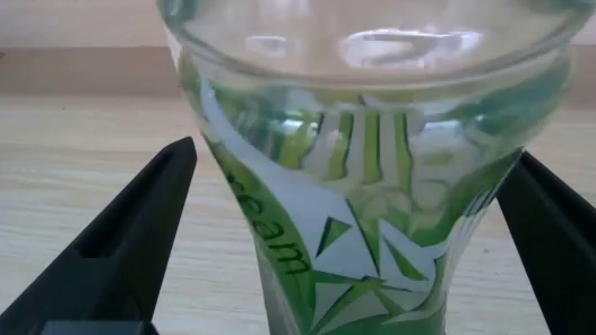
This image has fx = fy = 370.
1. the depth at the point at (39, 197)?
About 302 mm from the camera.
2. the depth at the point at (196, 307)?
About 209 mm from the camera.
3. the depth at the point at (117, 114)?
About 387 mm from the camera.
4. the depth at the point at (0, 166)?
About 343 mm from the camera.
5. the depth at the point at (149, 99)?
About 405 mm from the camera.
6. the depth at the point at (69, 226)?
About 271 mm from the camera.
